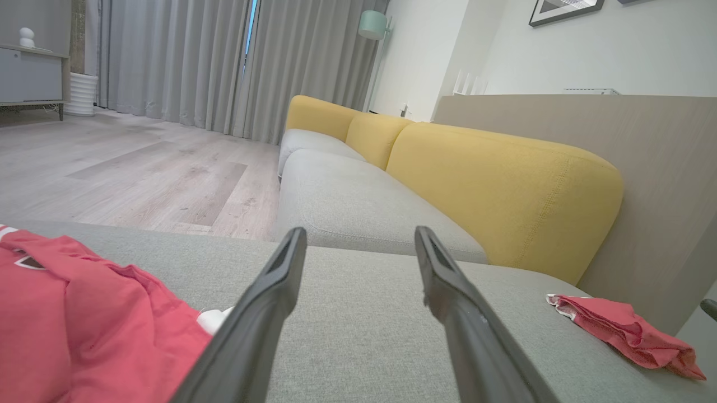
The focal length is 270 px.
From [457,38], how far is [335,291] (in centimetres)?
200.0

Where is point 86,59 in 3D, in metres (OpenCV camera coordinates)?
(-2.638, -1.508, 2.497)

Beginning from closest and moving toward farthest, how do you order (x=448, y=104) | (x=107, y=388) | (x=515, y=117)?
(x=107, y=388), (x=515, y=117), (x=448, y=104)

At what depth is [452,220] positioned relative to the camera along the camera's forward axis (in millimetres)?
1021

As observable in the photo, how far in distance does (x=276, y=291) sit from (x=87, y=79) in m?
3.308

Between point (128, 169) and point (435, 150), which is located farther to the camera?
point (128, 169)

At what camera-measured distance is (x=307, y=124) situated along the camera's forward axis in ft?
8.866

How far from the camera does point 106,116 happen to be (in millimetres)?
2541

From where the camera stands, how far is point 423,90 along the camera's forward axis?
6.760ft

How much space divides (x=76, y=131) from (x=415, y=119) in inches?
97.24

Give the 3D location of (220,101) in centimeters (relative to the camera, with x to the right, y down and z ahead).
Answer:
(-160.2, -131.3, 315.5)

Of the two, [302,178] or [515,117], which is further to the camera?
[515,117]

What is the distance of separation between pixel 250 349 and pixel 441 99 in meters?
2.047

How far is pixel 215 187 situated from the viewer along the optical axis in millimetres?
1588

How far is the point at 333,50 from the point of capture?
3260mm

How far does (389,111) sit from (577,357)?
2621 millimetres

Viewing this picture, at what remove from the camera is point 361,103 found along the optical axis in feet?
11.668

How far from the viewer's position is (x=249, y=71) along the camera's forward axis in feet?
10.254

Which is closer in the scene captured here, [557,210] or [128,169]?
[557,210]

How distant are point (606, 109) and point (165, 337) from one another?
1268 millimetres

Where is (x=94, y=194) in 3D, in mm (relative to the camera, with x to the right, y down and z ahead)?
(-1133, -84, 1132)

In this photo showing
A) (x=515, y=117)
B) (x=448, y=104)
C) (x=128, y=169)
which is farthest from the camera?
(x=448, y=104)

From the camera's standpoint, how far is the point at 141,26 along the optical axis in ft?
8.895
